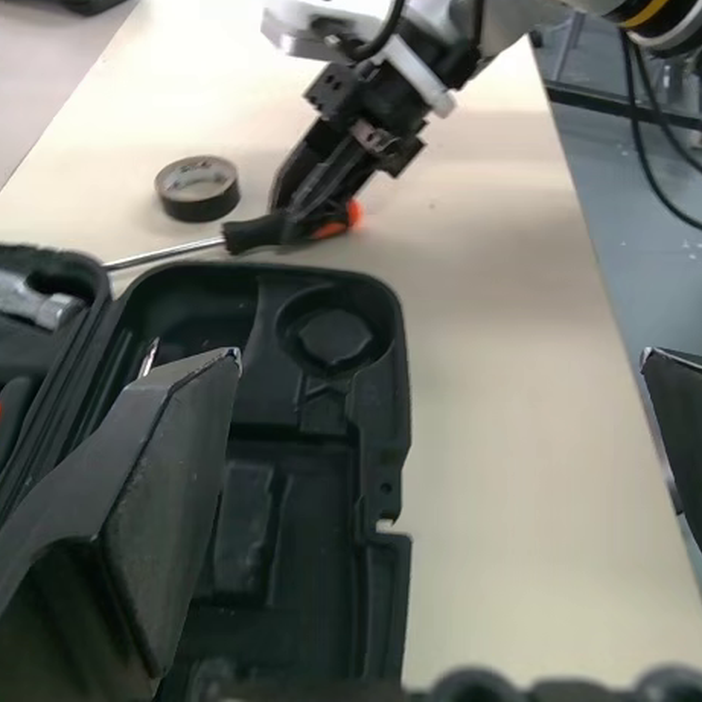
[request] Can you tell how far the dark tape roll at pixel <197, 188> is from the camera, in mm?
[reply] That's 371 millimetres.
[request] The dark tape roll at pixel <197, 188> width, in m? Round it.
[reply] Something like 0.05 metres.
